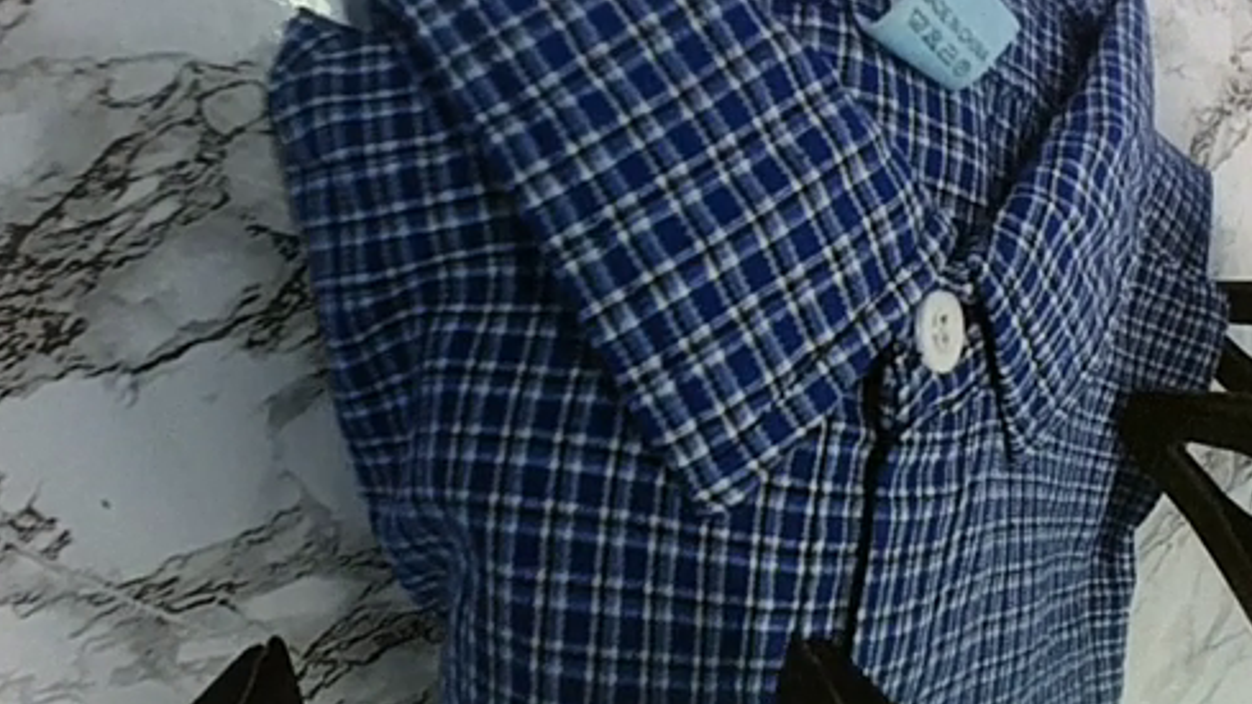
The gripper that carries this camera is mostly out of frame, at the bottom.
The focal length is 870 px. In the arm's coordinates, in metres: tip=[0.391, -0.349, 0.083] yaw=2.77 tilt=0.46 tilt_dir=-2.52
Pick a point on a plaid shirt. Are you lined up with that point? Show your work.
Plaid shirt: pixel (631, 211)
Going straight down, the gripper lands at: (507, 631)
Gap right in the picture ≈ 0.017 m
Gap up in the picture ≈ 0.055 m
Picture right, in the arm's axes = (cos(yaw), sin(yaw)) = (cos(2.77), sin(2.77)) = (-0.932, 0.363)
Picture up, in the arm's axes = (-sin(yaw), cos(yaw)) = (-0.363, -0.932)
Move = gap right × picture right + gap up × picture up = 0.017 × (-0.932, 0.363) + 0.055 × (-0.363, -0.932) = (-0.036, -0.045) m
New position = tip + move = (0.391, -0.349) + (-0.036, -0.045) = (0.355, -0.394) m
Length of the move = √((-0.036)² + (-0.045)²) = 0.058 m
Lined up (within 0.02 m)? 0.058 ≥ 0.02, so no
